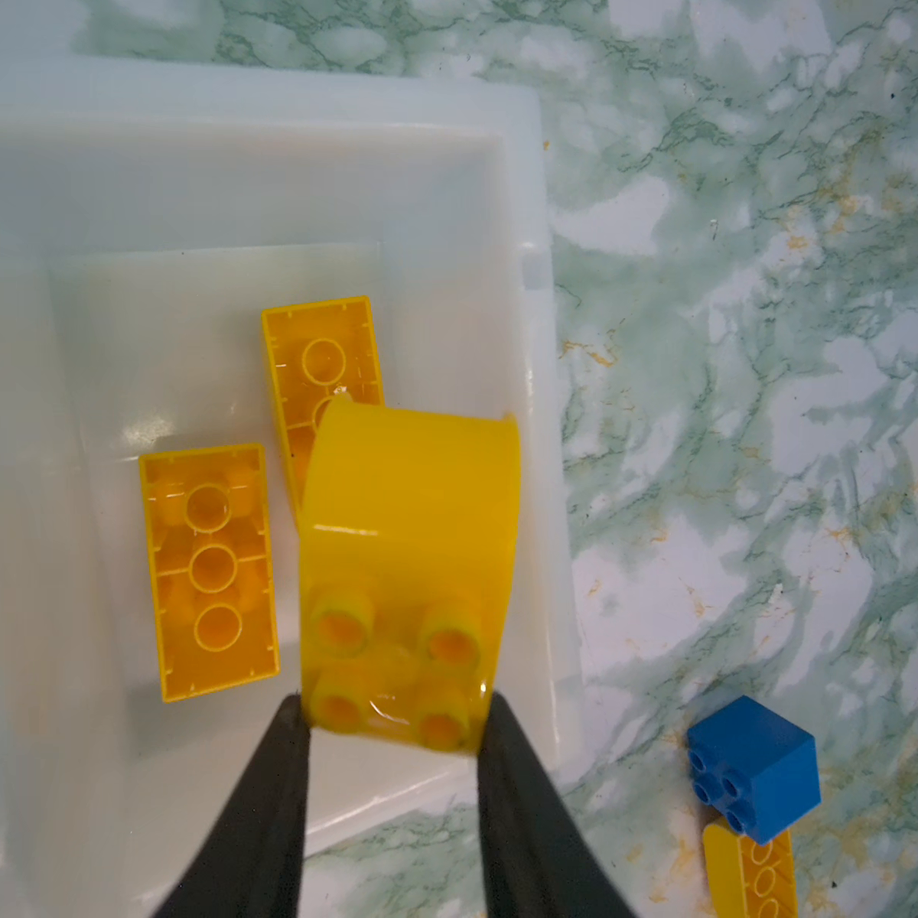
The camera sees the blue brick seen at (753,756) at a depth of 22.0 cm.
The span of the blue brick seen at (753,756) from edge to edge is 5.1 cm.
